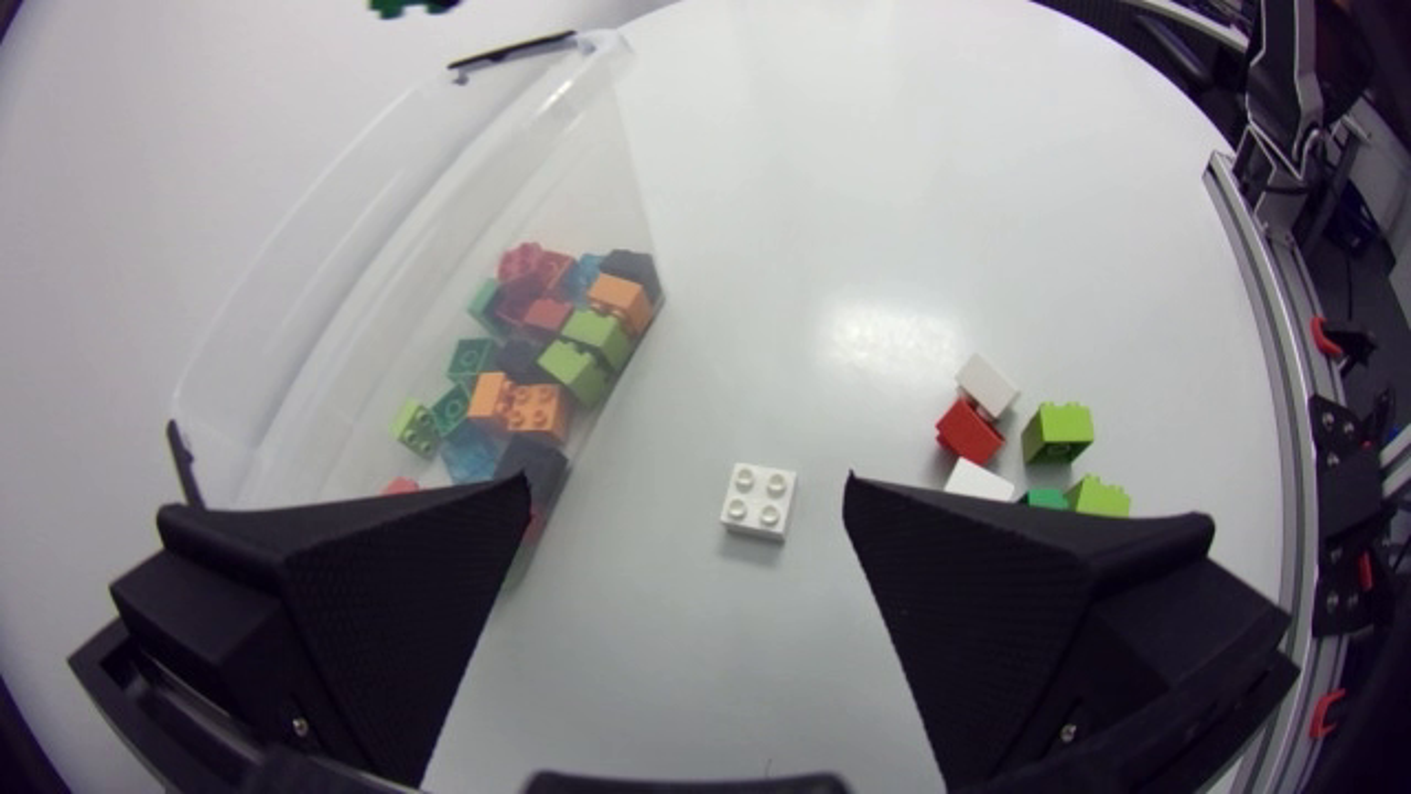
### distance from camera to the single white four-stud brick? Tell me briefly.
Roughly 23.3 cm.

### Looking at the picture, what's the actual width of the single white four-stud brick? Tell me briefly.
Just about 3.1 cm.

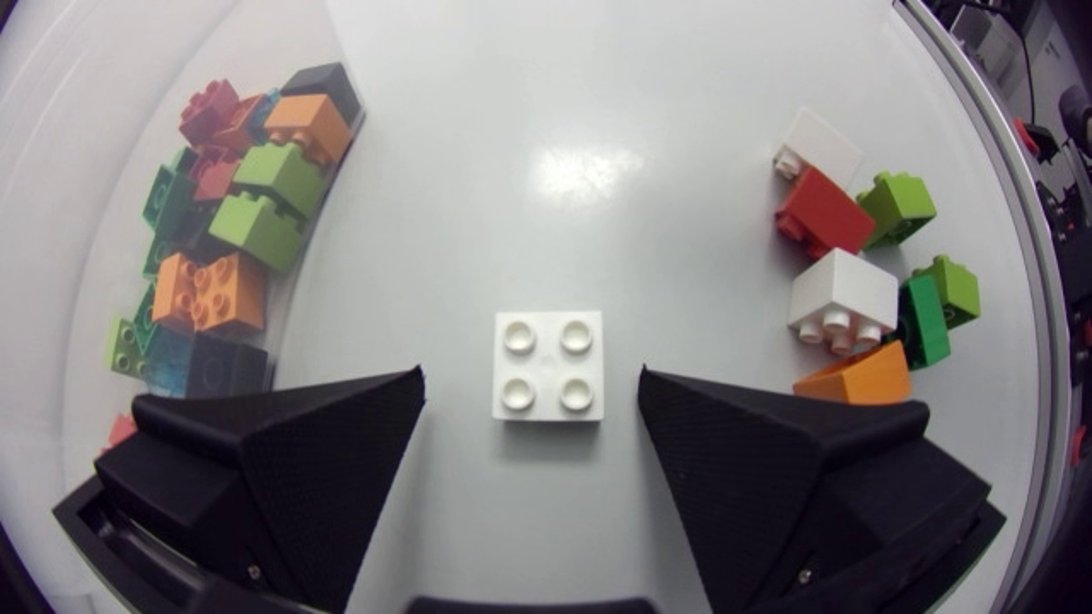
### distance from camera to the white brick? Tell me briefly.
Roughly 10.6 cm.

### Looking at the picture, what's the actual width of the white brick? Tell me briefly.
Just about 3.1 cm.

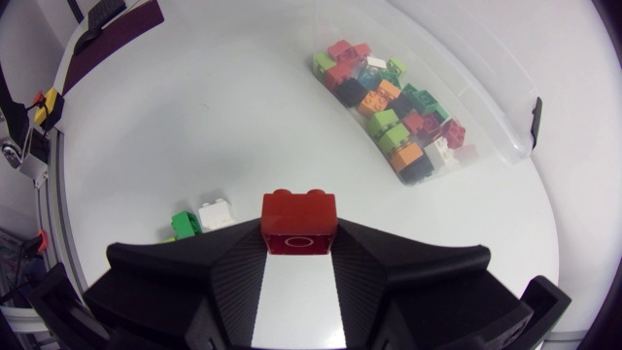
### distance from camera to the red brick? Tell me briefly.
Roughly 8.9 cm.

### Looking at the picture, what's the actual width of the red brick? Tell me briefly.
Just about 3.2 cm.

